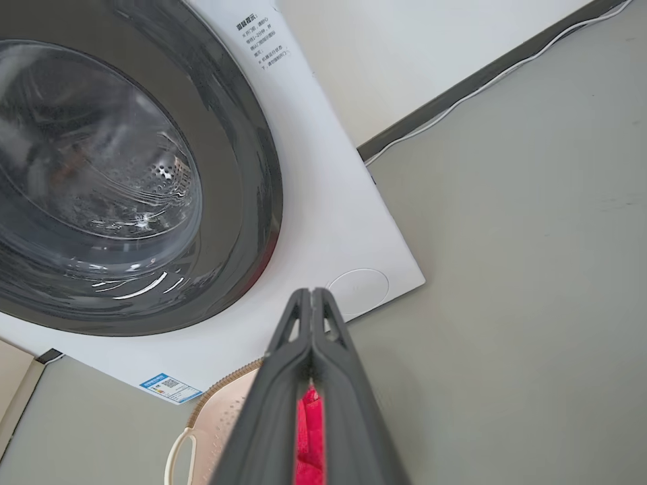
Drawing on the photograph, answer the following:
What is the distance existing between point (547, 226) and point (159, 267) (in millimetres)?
607

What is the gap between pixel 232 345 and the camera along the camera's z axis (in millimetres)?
606

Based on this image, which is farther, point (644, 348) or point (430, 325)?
point (430, 325)

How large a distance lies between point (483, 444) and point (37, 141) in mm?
651

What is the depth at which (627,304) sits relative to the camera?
16.69 inches

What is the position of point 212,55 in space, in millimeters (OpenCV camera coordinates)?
(-101, -171, 295)

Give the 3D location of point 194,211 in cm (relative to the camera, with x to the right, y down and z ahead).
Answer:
(-16.2, -3.8, 40.8)

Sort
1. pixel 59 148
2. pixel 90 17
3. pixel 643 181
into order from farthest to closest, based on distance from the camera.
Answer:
pixel 643 181
pixel 59 148
pixel 90 17

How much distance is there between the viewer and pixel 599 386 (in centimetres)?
38.5

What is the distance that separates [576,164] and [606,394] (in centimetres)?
39.7

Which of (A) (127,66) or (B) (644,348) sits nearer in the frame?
(A) (127,66)

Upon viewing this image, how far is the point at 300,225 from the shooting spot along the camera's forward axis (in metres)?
0.466

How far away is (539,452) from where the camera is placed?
0.377 m

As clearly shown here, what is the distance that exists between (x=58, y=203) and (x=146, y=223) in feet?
0.376

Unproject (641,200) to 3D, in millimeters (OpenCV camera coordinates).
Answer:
(475, -63, 499)

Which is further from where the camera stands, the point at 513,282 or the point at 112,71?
the point at 513,282

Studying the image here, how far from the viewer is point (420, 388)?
19.46 inches

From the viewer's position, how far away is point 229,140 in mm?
330

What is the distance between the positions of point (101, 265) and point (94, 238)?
41 mm

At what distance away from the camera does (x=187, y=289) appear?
46.6cm

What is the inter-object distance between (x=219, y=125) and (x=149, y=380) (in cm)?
55.3

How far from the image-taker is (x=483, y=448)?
41.0 centimetres

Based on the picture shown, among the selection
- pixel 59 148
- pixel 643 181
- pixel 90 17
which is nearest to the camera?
pixel 90 17
